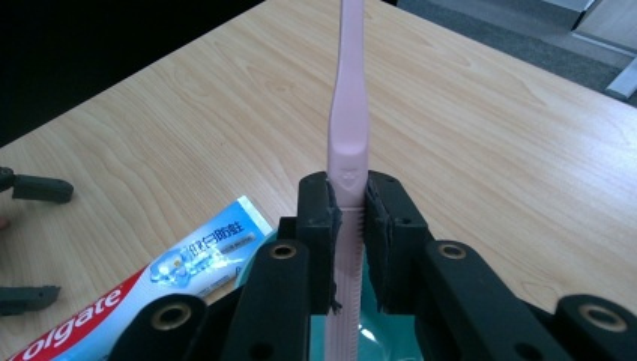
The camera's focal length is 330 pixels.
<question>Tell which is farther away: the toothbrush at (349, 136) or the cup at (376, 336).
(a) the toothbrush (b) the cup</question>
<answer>(b)</answer>
